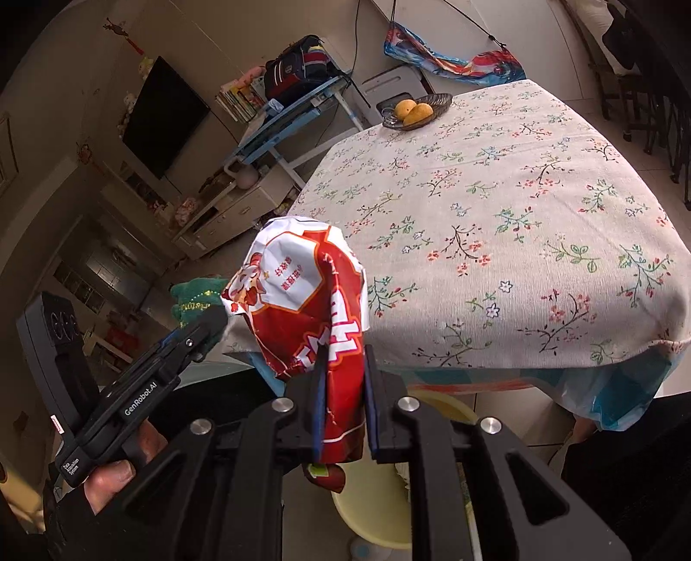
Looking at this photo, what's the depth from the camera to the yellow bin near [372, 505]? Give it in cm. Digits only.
30.0
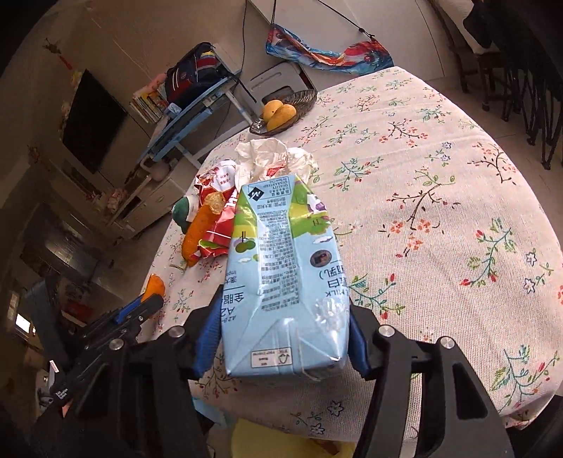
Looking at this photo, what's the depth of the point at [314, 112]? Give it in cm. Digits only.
32.2
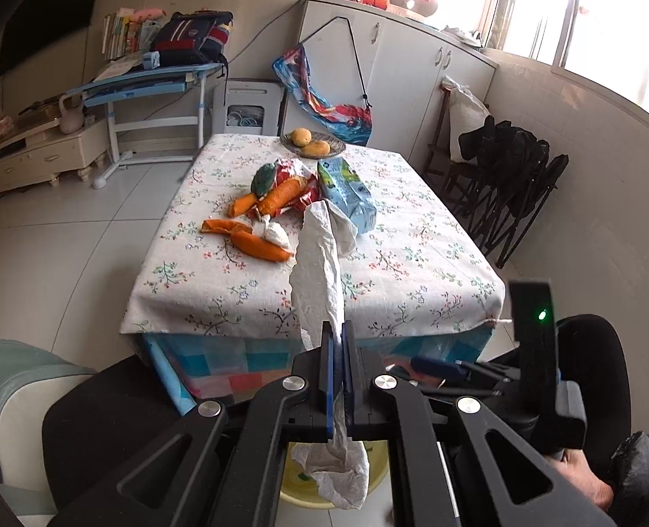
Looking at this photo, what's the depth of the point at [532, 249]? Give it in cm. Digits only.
108.5
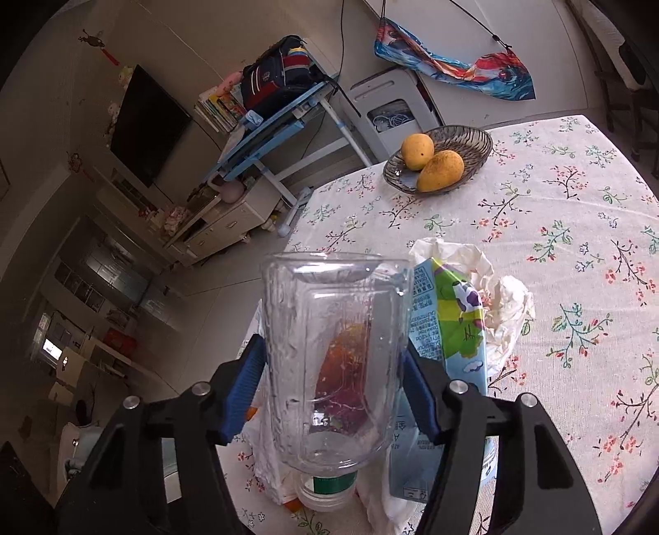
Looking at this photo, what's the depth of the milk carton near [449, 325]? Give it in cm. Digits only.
11.4
